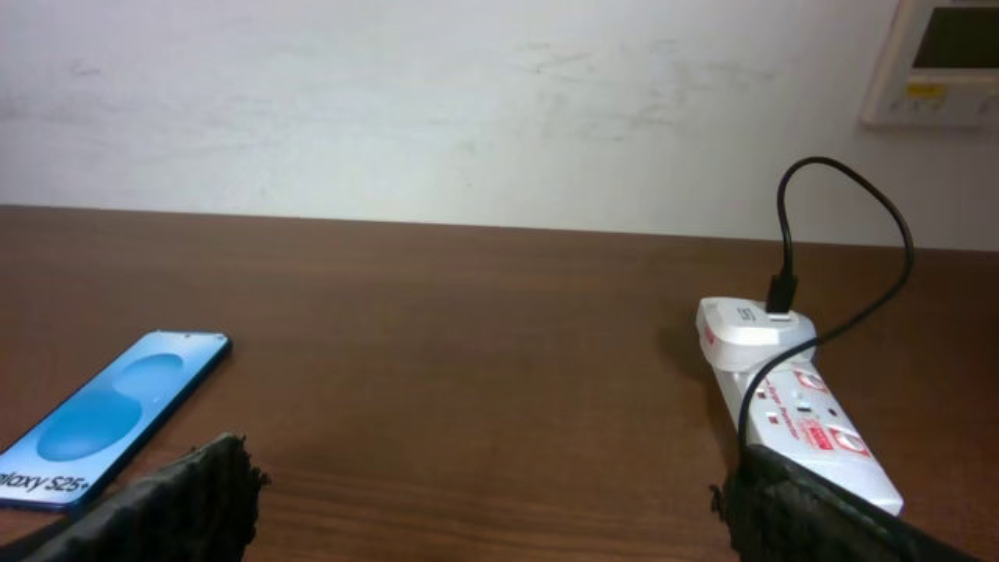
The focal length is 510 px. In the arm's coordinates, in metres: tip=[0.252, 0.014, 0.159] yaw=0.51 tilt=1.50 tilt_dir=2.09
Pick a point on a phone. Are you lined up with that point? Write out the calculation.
Phone: pixel (64, 461)
Spot straight below the gripper: below the image
Gap right in the image ≈ -0.256 m
Gap up in the image ≈ 0.139 m
Image right, in the arm's axes = (cos(yaw), sin(yaw)) = (cos(0.51), sin(0.51)) = (0.873, 0.488)
Image up, in the arm's axes = (-sin(yaw), cos(yaw)) = (-0.488, 0.873)
Move = gap right · image right + gap up · image up = -0.256 · (0.873, 0.488) + 0.139 · (-0.488, 0.873) = (-0.291, -0.004) m
Target = tip + move = (0.252, 0.014) + (-0.291, -0.004) = (-0.039, 0.010) m
Length of the move = √((-0.291)² + (-0.004)²) = 0.291 m
Lined up (within 0.02 m)? 0.291 ≥ 0.02, so no
